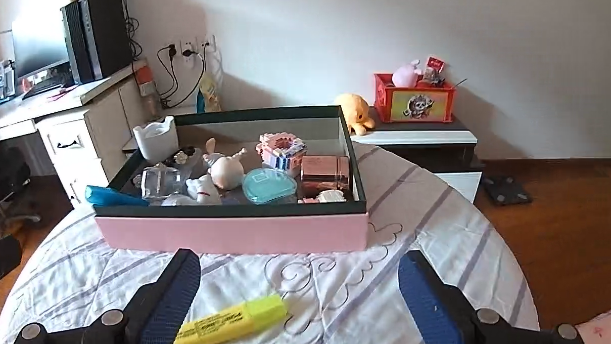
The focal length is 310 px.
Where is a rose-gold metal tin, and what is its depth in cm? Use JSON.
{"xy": [324, 173], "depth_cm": 33.6}
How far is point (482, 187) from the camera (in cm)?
149.7
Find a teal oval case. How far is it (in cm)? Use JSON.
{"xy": [268, 186], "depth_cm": 32.6}
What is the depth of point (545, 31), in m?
1.162
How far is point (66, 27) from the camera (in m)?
0.912
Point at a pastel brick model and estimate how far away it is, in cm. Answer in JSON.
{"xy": [282, 151], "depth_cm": 36.2}
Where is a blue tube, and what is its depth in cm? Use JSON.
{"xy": [114, 195], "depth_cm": 28.8}
